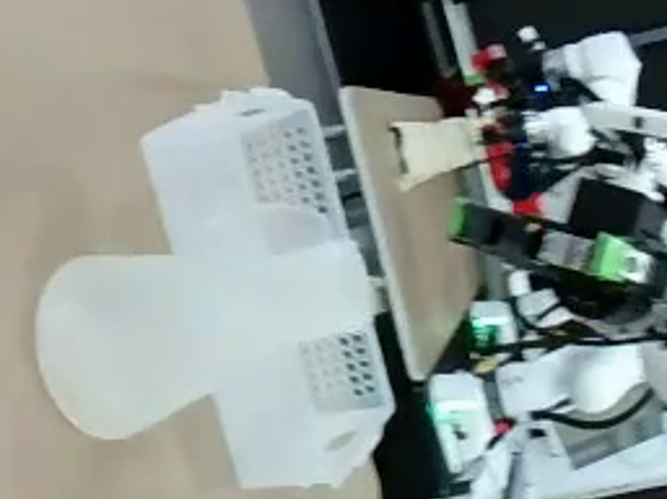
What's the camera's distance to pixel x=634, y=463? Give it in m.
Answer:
Somewhere near 3.387m.
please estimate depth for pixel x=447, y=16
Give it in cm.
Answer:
Roughly 420.8cm.
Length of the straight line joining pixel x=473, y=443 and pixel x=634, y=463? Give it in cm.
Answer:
167.5cm or so.
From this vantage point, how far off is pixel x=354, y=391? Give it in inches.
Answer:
Depth: 32.9in.
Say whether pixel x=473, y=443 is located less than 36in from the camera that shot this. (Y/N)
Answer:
N
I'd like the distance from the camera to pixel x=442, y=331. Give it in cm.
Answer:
213.4cm from the camera.
